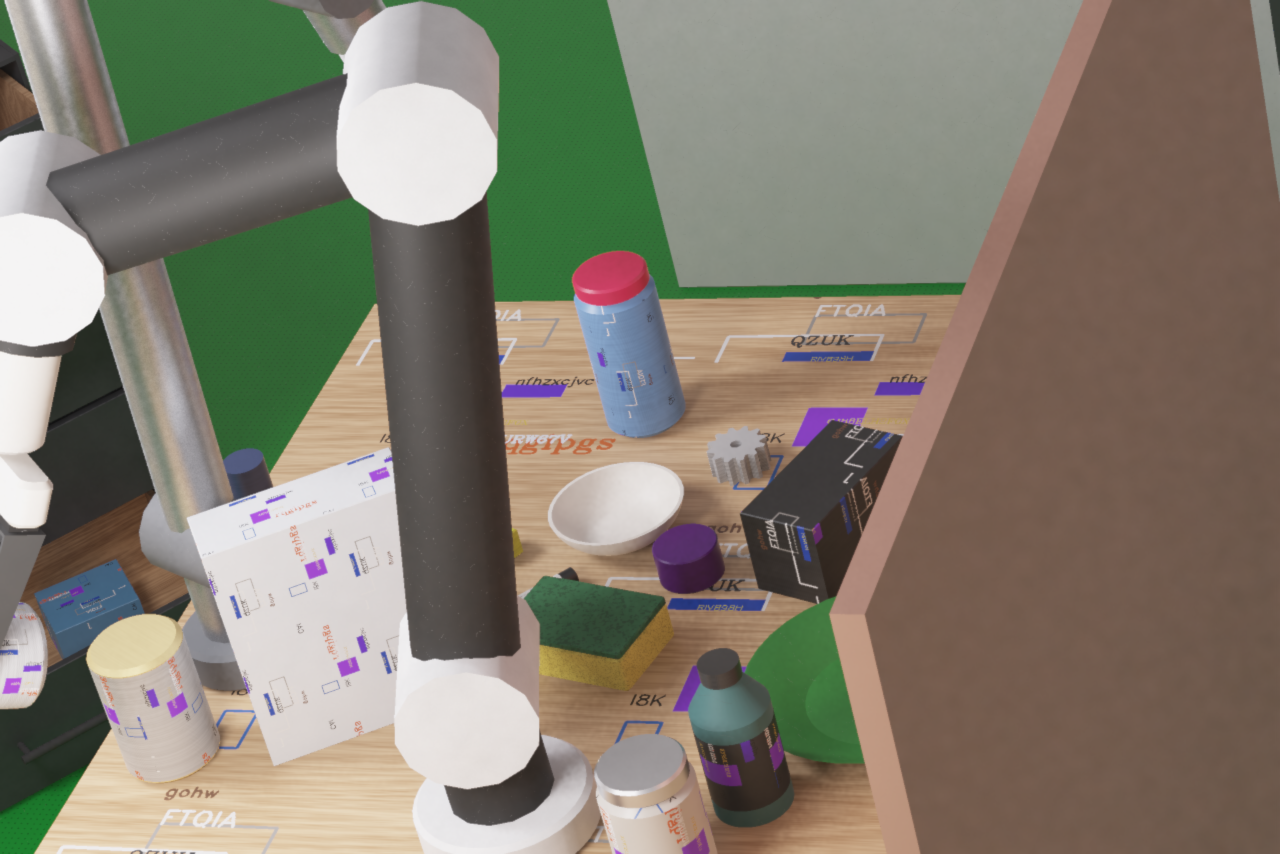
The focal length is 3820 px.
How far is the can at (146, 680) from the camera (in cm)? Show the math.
Real size ~ 12.8 cm
Endpoints: (124, 619), (182, 778)
Size in pixels = sqrt((182 - 124)**2 + (778 - 619)**2) = 169 px
Depth = focal length * real size / size in pixels = 3820 * 12.8 / 169 = 289.3 cm
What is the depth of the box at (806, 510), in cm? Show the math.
Real size ~ 14.5 cm
Endpoints: (773, 592), (843, 422)
Size in pixels = sqrt((843 - 773)**2 + (592 - 422)**2) = 184 px
Depth = focal length * real size / size in pixels = 3820 * 14.5 / 184 = 301.0 cm
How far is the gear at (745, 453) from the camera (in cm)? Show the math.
Real size ~ 4.8 cm
Endpoints: (709, 463), (768, 448)
Size in pixels = sqrt((768 - 709)**2 + (463 - 448)**2) = 61 px
Depth = focal length * real size / size in pixels = 3820 * 4.8 / 61 = 300.6 cm
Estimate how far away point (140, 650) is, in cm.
283.3
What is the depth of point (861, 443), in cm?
291.5
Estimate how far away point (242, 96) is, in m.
5.70
